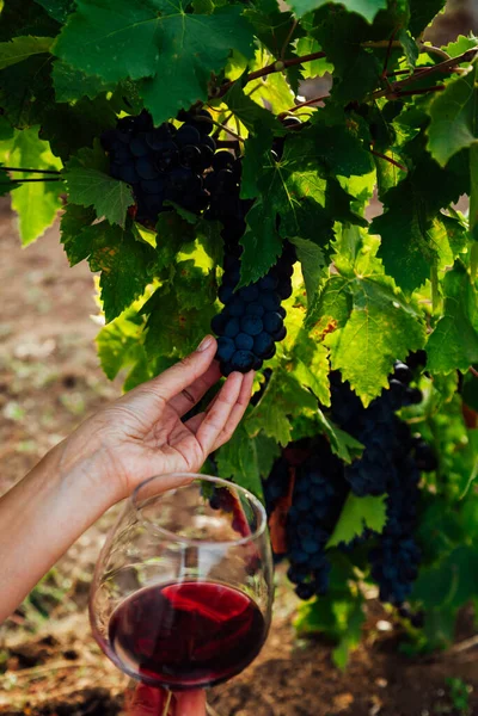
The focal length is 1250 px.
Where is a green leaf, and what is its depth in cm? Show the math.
Location: (366, 318)
Edge pixels: (350, 229), (379, 394)
Size in pixels = sqrt((379 - 350)^2 + (394 - 229)^2) = 168 px
True size: about 10.9 cm
Depth = focal length * true size / size in pixels = 1250 * 10.9 / 168 = 81.1 cm
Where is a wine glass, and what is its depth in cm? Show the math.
Location: (185, 582)
Edge pixels: (164, 711), (207, 477)
Size in pixels = sqrt((207 - 164)^2 + (711 - 477)^2) = 238 px
True size: about 13.6 cm
Depth = focal length * true size / size in pixels = 1250 * 13.6 / 238 = 71.4 cm
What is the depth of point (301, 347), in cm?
83.2
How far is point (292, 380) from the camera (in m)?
0.837
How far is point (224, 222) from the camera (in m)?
0.763
